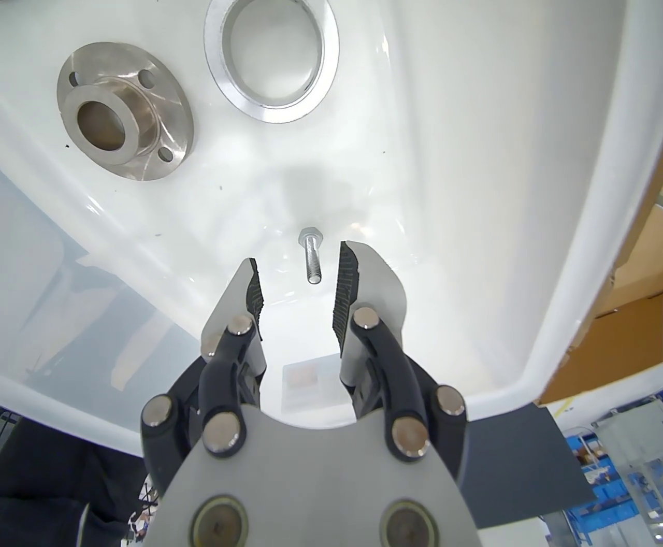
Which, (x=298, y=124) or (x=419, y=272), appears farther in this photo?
(x=419, y=272)

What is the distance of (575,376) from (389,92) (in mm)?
301

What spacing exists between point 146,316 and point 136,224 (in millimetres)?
82

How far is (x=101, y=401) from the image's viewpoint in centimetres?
11.8

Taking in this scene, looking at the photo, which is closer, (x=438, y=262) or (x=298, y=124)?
(x=298, y=124)

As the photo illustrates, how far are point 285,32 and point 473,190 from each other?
126 mm

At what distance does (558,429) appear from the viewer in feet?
2.245

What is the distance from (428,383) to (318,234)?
0.337 feet

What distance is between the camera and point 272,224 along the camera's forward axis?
5.96 inches

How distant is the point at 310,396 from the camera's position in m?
0.146

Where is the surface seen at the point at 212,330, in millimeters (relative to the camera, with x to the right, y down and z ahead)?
(-38, 23, 89)

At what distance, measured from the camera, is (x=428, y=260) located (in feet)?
0.586

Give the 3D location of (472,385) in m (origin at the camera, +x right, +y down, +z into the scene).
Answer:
(0.079, 0.060, 0.121)

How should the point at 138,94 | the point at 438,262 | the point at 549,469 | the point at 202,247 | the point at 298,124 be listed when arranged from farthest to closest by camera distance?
1. the point at 549,469
2. the point at 438,262
3. the point at 202,247
4. the point at 298,124
5. the point at 138,94

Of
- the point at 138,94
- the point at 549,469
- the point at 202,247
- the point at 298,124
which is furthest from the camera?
the point at 549,469

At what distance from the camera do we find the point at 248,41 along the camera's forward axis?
0.094 meters

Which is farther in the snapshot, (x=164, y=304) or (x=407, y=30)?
(x=164, y=304)

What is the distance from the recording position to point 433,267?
0.602 ft

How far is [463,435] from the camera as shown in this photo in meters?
0.063

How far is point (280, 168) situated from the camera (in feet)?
0.423

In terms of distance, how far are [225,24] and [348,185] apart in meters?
0.084

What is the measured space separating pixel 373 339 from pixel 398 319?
15 millimetres

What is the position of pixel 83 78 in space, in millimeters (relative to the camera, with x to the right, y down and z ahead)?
(-90, -73, 88)
